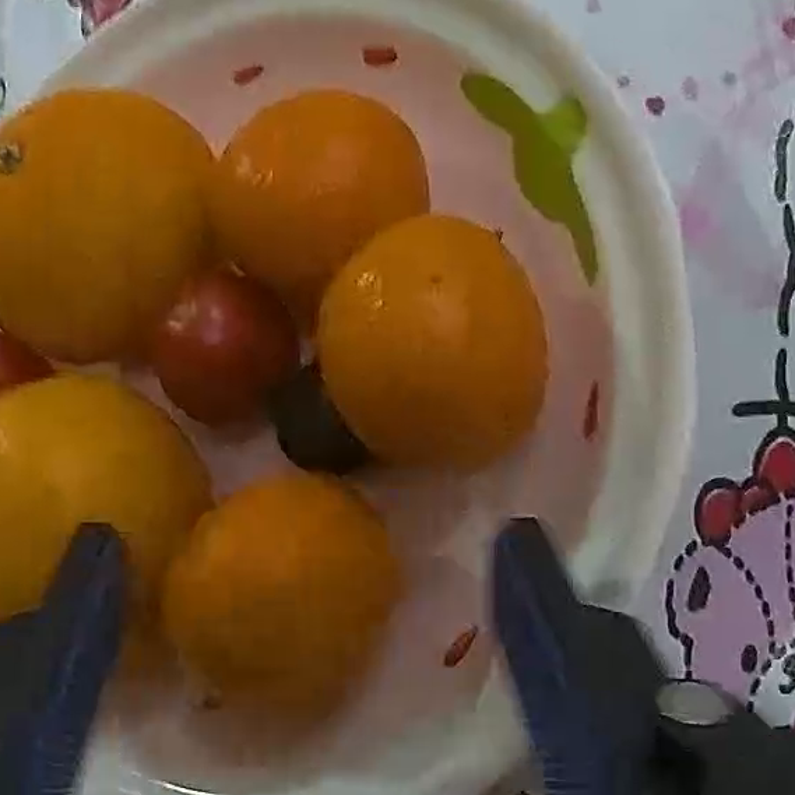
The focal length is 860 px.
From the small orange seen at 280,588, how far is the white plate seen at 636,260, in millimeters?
77 mm.

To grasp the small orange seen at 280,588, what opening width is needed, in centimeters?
3.8 cm.

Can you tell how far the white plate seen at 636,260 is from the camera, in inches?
5.1 in.

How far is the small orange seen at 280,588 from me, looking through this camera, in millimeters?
134 mm.

